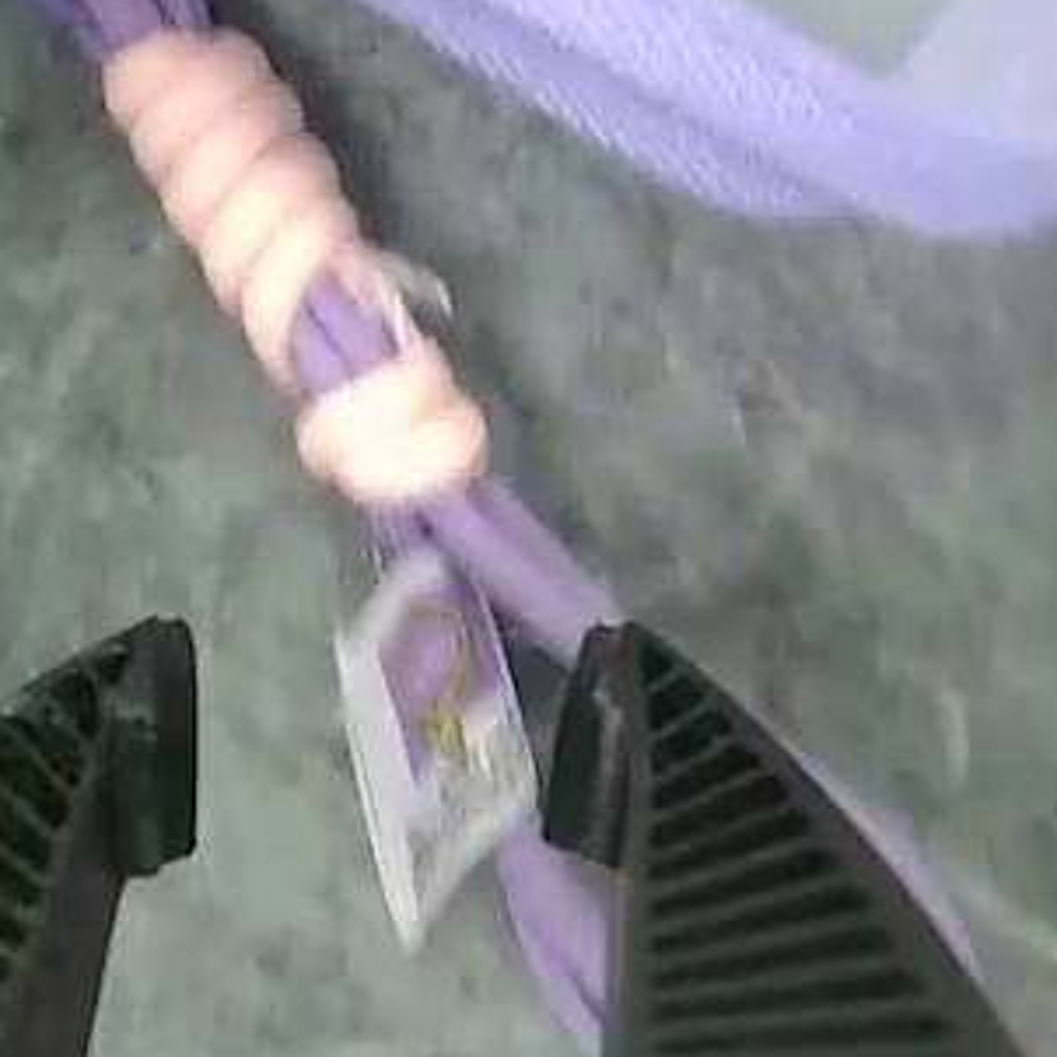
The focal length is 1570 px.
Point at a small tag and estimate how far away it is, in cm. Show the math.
Position in the image: (432, 722)
Edges: (355, 763), (521, 721)
Apparent size = √((521 − 355)² + (763 − 721)²) = 171 px
True size ≈ 1.7 cm
Distance = focal length × true size / apparent size = 1570 × 1.7 / 171 = 15.6 cm
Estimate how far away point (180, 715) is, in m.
0.125
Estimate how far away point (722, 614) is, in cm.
16.0
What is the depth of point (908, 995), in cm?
9.0
